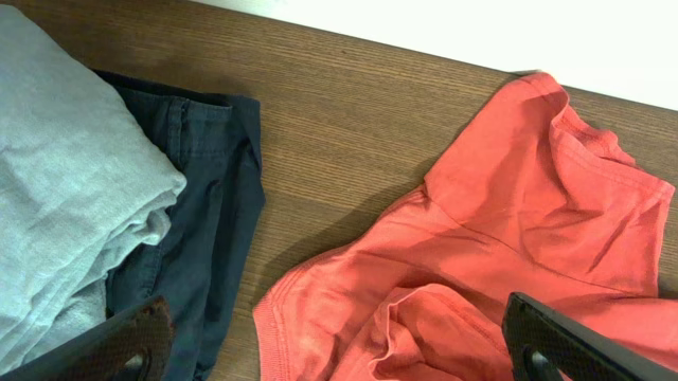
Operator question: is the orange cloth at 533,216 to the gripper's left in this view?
No.
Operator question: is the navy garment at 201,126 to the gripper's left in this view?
Yes.
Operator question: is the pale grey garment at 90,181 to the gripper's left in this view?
Yes.
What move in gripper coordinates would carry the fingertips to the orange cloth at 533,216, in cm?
It's 16.1 cm right, 7.2 cm down and 17.7 cm forward in the gripper's frame.
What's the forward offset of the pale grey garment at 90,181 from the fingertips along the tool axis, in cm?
Close to 10.7 cm.
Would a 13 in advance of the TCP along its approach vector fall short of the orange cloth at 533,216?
No.
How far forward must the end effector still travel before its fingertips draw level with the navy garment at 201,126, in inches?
Approximately 6.4 in.
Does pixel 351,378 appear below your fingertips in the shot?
Yes.
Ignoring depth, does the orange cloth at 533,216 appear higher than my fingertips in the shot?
Yes.
